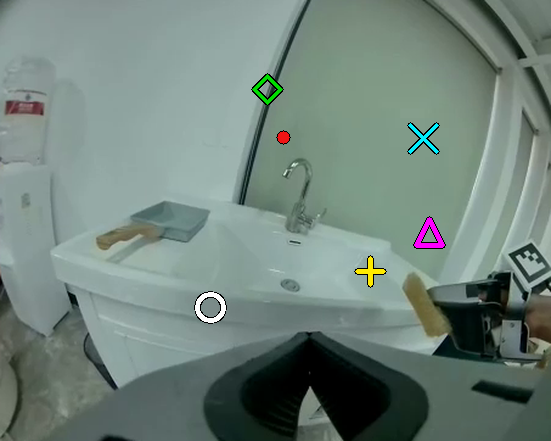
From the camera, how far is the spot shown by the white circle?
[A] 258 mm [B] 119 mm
A
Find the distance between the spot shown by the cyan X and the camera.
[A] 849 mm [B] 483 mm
A
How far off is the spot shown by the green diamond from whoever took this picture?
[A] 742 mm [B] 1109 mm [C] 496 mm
A
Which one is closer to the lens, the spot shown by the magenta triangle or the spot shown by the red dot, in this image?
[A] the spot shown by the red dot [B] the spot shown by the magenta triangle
A
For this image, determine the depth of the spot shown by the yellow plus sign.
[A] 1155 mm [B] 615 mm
B
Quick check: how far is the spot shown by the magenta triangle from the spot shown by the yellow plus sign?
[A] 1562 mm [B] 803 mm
B
